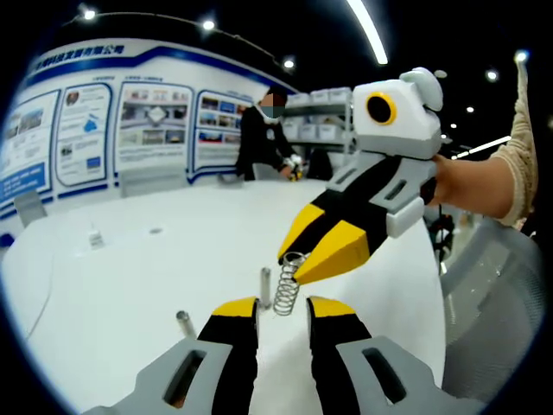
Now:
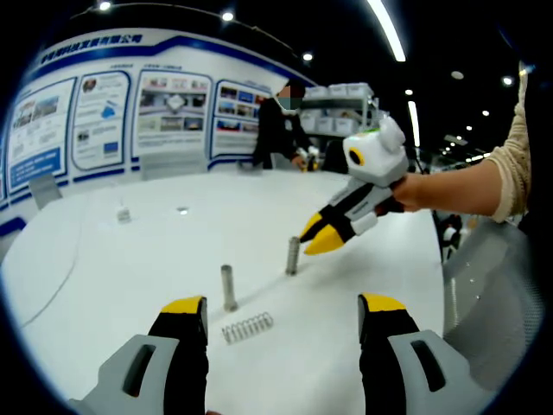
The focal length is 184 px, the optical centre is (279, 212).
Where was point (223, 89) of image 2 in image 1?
[204, 100]
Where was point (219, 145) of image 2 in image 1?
[201, 158]
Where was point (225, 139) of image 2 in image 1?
[208, 151]
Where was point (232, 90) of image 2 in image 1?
[214, 100]
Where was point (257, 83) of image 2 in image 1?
[239, 92]
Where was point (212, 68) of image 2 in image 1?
[194, 79]
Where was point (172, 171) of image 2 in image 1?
[151, 187]
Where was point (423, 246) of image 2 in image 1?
[419, 256]
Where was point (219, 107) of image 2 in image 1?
[200, 119]
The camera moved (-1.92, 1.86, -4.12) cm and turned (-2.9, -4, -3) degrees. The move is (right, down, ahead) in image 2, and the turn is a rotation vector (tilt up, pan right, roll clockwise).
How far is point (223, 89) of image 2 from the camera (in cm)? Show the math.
Same point in image 1: (204, 100)
Lens distortion: too large to triangulate
Estimated depth ≈ 198.1 cm
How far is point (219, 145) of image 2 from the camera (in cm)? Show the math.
Same point in image 1: (201, 158)
Lens distortion: too large to triangulate
Estimated depth ≈ 225.7 cm
